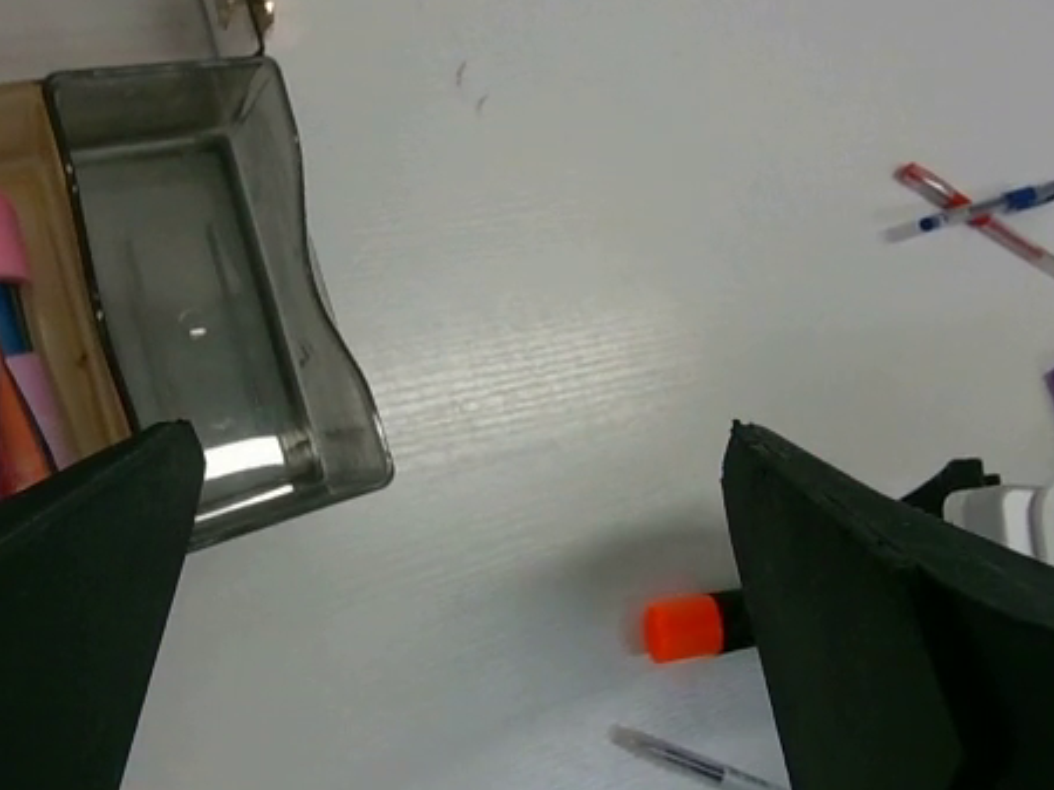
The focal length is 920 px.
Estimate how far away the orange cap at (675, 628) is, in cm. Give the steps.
Actual span: about 3.6 cm
Edge pixels: (645, 633), (722, 621)
Span in the image = sqrt((722 - 645)^2 + (633 - 621)^2) = 78 px
Distance = focal length * actual span / span in the image = 920 * 3.6 / 78 = 42.5 cm
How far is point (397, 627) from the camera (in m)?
0.373
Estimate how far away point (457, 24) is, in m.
0.434
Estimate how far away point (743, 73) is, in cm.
49.8
